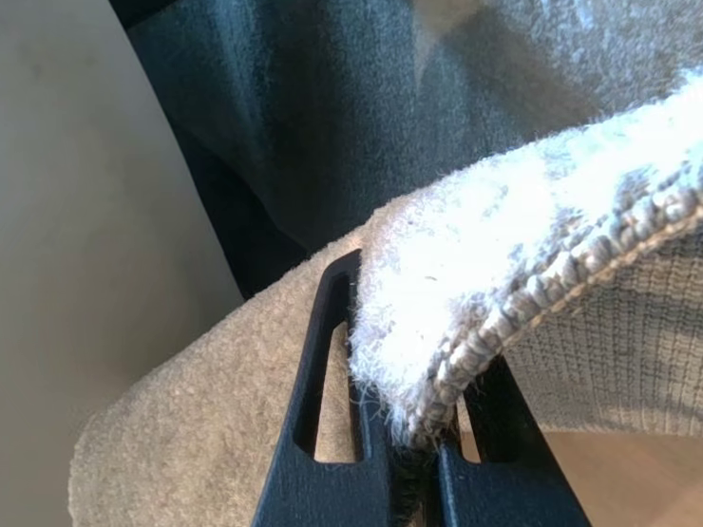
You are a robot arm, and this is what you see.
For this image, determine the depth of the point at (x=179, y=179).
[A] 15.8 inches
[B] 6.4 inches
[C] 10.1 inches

[C] 10.1 inches

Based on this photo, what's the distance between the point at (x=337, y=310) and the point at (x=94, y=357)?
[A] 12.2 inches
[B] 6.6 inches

[B] 6.6 inches

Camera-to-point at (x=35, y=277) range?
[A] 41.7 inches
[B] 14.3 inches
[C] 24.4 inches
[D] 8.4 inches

[D] 8.4 inches

